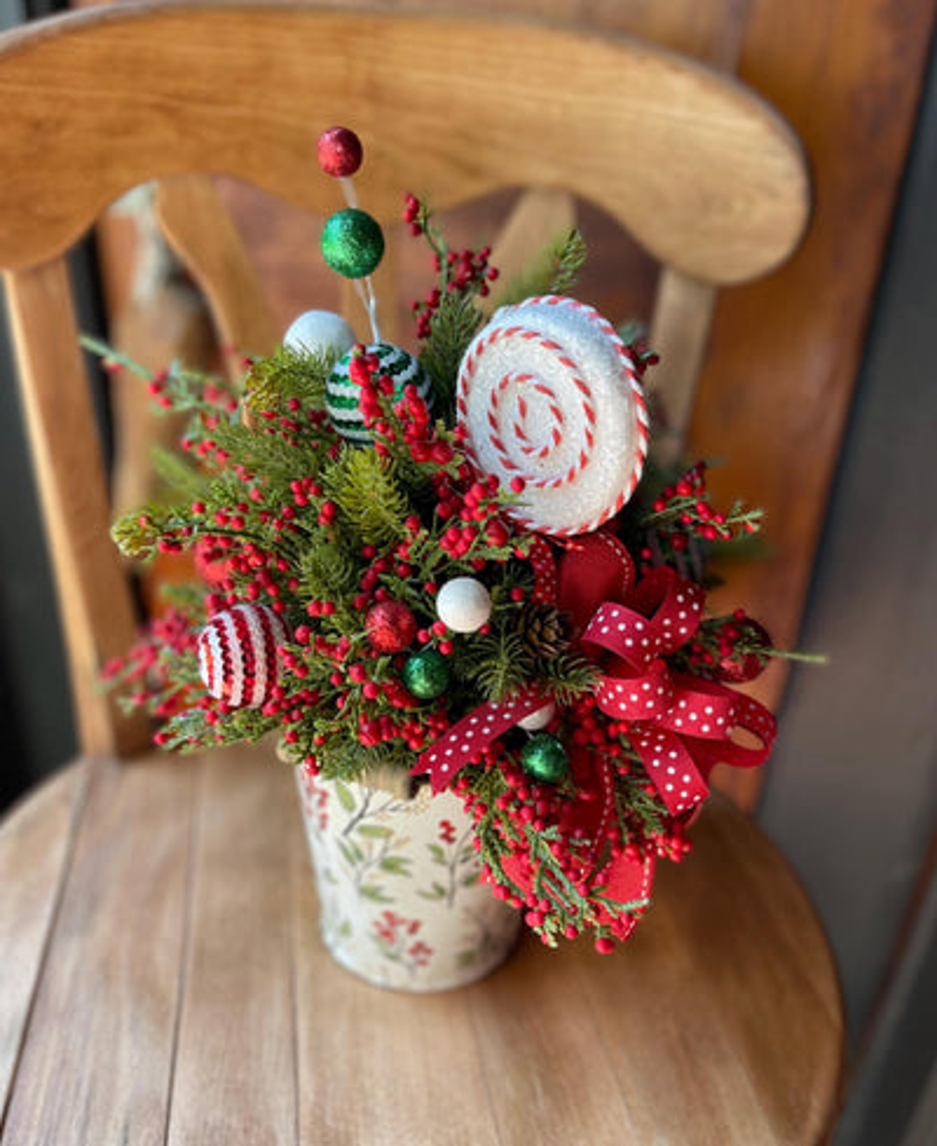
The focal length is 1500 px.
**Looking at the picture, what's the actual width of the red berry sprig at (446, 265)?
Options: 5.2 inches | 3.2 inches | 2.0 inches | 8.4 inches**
2.0 inches

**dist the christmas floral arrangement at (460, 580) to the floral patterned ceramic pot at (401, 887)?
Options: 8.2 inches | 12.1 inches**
8.2 inches

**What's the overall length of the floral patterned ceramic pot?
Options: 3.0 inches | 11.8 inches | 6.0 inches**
6.0 inches

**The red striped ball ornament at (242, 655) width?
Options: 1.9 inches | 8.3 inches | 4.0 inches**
1.9 inches

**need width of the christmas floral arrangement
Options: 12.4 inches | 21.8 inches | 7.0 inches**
12.4 inches

